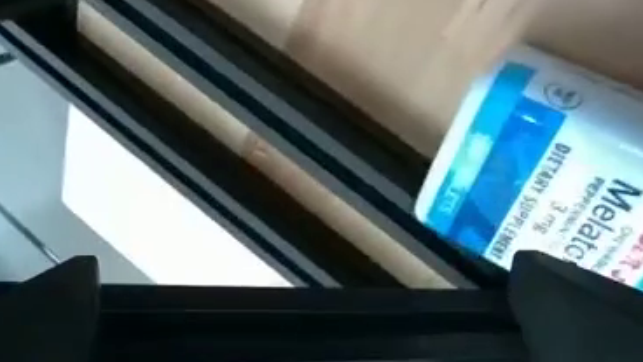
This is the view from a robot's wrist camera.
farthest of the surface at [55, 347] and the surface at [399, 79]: the surface at [399, 79]
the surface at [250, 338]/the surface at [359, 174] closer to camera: the surface at [250, 338]
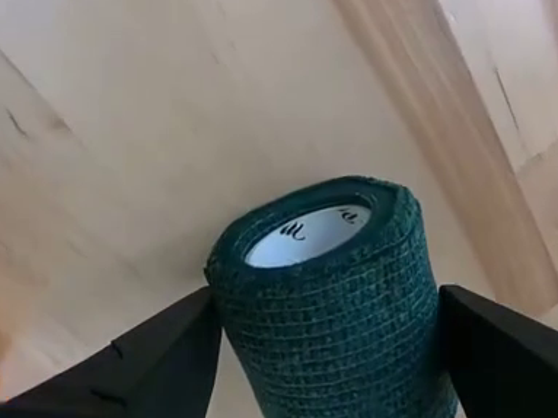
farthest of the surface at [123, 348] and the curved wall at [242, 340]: the curved wall at [242, 340]
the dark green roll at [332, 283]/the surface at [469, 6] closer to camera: the dark green roll at [332, 283]
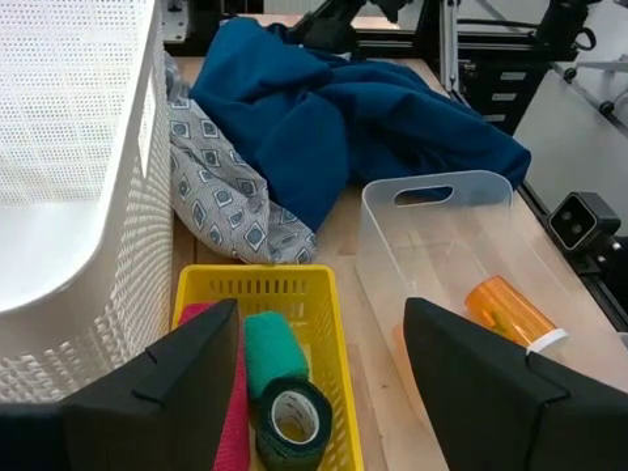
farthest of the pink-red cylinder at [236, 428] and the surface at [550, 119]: the surface at [550, 119]
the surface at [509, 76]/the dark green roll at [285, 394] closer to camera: the dark green roll at [285, 394]
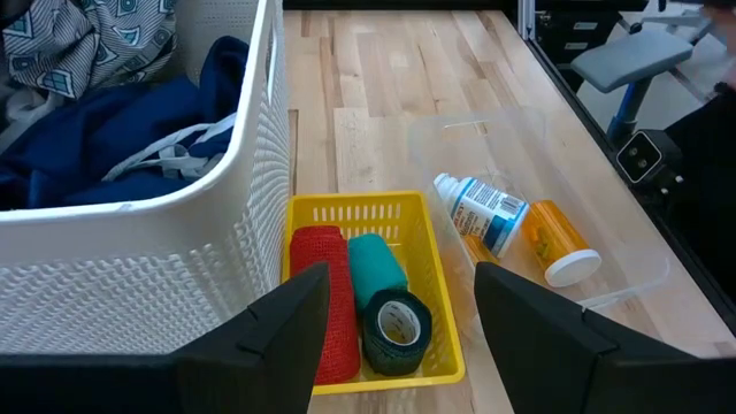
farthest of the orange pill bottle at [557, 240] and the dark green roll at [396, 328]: the orange pill bottle
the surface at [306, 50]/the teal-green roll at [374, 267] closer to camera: the teal-green roll at [374, 267]
